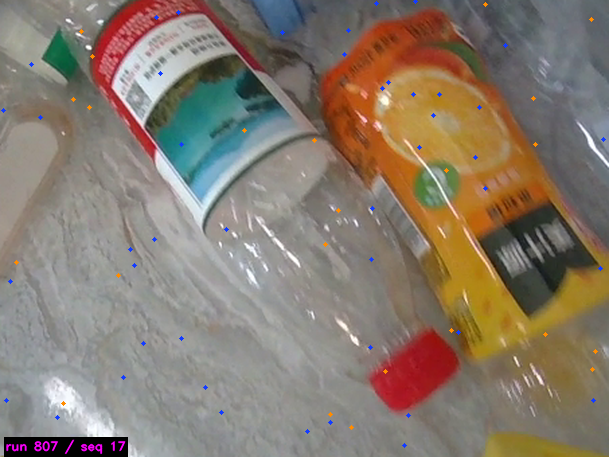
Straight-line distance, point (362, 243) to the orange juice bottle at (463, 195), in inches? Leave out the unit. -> 2.2
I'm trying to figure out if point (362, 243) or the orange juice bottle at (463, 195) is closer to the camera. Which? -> orange juice bottle at (463, 195)
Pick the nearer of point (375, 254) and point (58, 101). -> point (375, 254)
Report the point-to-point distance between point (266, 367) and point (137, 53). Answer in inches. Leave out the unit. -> 5.6
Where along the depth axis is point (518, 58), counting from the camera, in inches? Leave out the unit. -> 8.0
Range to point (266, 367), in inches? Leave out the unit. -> 9.2
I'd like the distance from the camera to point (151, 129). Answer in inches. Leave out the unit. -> 8.1
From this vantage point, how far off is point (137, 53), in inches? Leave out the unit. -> 8.1
